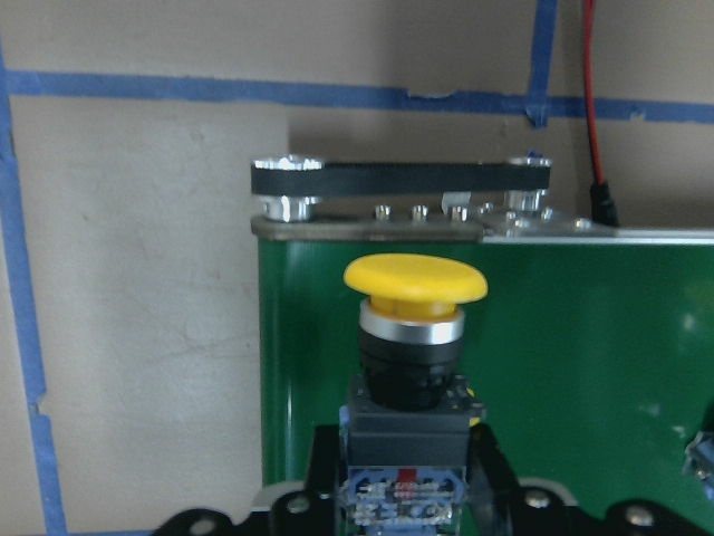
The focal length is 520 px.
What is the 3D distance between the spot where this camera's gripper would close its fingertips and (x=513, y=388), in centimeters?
6.5

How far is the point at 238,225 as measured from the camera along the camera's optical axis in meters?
0.243

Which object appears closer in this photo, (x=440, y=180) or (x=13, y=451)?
(x=440, y=180)

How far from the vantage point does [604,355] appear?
0.205 meters

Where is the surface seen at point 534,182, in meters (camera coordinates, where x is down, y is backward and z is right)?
(-0.036, -0.213, 0.072)

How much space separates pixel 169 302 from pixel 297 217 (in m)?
0.106

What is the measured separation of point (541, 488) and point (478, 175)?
0.398 feet

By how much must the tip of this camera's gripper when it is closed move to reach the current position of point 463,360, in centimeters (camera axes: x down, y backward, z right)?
(-2.3, -3.8, 2.7)

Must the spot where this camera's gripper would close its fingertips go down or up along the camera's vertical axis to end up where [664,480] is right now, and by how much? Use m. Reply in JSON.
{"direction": "down", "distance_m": 0.035}

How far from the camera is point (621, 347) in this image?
0.205 metres

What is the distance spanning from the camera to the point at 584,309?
19.8 centimetres

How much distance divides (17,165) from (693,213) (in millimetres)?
328

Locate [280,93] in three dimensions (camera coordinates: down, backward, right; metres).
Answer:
(-0.078, -0.229, -0.035)

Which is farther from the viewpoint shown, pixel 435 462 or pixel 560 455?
pixel 560 455

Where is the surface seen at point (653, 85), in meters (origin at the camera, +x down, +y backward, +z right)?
(-0.089, -0.250, 0.142)

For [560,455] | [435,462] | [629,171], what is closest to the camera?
[435,462]

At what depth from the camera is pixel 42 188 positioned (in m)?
0.228

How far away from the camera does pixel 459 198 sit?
200mm

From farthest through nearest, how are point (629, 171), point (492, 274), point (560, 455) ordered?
point (629, 171), point (560, 455), point (492, 274)

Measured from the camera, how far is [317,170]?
17.5 centimetres

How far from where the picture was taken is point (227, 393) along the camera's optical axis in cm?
26.7

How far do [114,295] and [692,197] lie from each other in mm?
295

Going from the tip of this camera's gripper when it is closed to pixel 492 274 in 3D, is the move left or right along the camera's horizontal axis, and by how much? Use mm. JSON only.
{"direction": "right", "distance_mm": 36}

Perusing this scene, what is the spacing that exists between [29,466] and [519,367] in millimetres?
249

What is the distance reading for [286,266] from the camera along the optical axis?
0.586 feet

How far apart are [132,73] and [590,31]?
0.206 meters

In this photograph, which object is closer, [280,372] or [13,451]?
[280,372]
